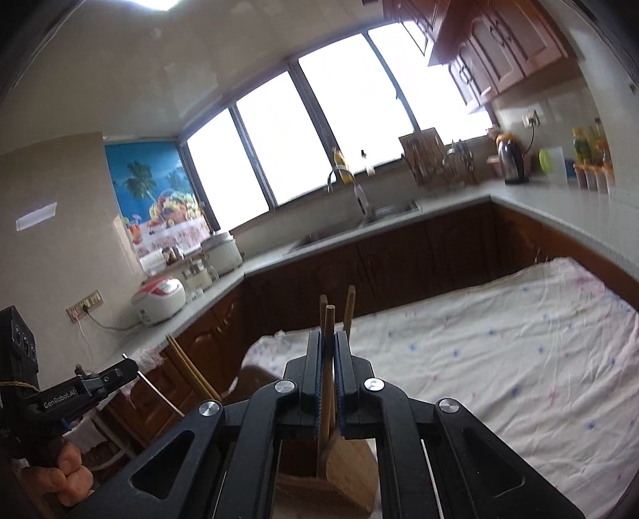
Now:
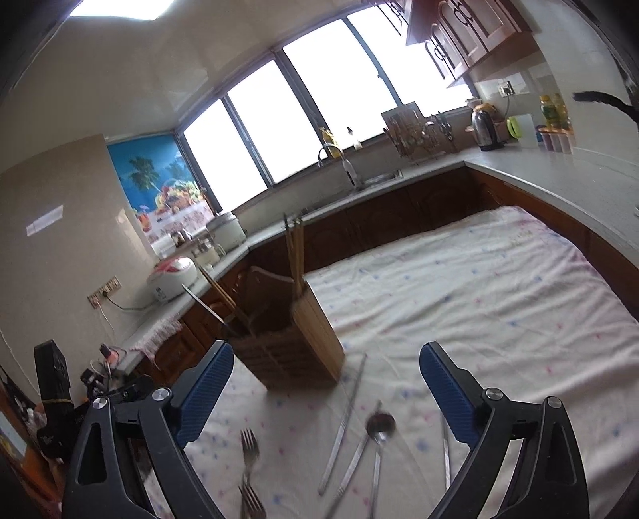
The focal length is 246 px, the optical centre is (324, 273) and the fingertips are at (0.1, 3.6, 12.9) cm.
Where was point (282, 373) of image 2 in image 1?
[292, 499]
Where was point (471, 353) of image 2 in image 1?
[547, 471]
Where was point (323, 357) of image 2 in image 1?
[357, 494]
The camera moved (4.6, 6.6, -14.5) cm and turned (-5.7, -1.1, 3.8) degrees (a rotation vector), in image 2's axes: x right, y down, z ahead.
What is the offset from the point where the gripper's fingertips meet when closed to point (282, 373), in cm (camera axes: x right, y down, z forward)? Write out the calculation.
Match in image 1: (292, 499)
Lens distortion: too large to triangulate
Depth by eye ~ 33.9 cm
Right of the camera ~ -6.2 cm
Down from the camera ~ 14.7 cm
From the fingertips = (right, down, depth) - fingertips = (-6.2, 14.7, 33.9) - (0.1, 3.6, 12.9) = (-6.3, 11.1, 21.0) cm
Between the fingers? no
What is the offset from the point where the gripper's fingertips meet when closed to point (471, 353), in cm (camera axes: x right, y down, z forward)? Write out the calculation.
Match in image 1: (547, 471)
Lens distortion: too large to triangulate
Depth by eye ~ 25.1 cm
Right of the camera ~ 18.1 cm
Down from the camera ~ 9.8 cm
From the fingertips = (right, down, depth) - fingertips = (18.1, 9.8, 25.1) - (0.1, 3.6, 12.9) = (18.0, 6.2, 12.2) cm
Between the fingers? no
